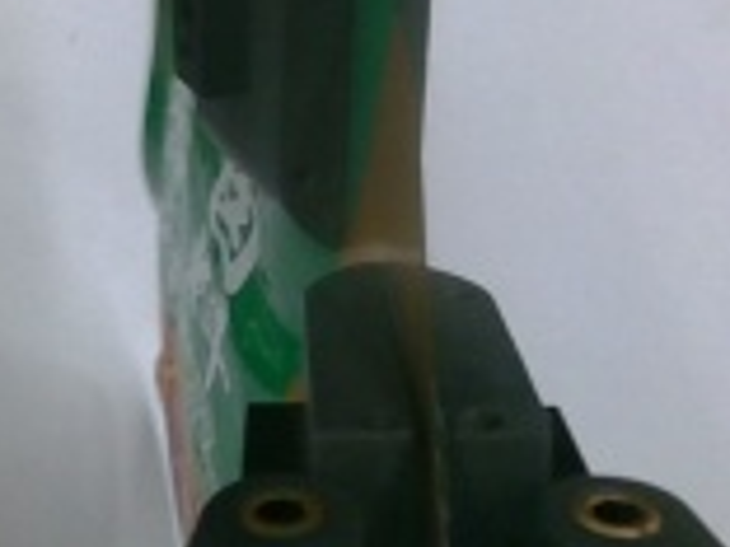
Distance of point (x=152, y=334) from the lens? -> 34.0 cm.
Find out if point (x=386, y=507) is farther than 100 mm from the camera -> Nope.
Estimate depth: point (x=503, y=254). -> 38.1 cm.
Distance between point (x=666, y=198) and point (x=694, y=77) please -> 7.2 cm.
